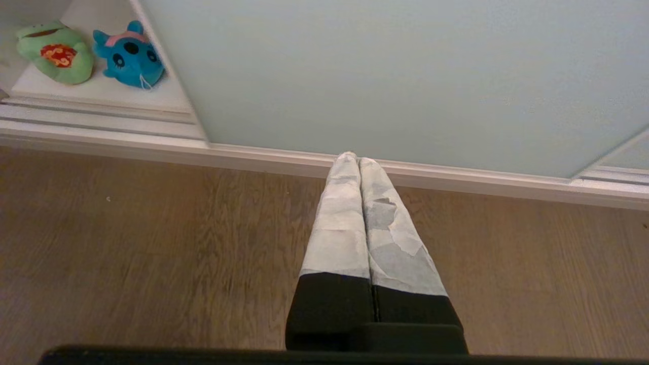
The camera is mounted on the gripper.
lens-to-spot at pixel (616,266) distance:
76 cm
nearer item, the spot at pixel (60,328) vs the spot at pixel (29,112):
the spot at pixel (60,328)
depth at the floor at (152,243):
71 cm
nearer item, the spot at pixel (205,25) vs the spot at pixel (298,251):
the spot at pixel (205,25)
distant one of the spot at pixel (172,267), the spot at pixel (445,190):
the spot at pixel (445,190)
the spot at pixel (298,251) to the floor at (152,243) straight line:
32 cm
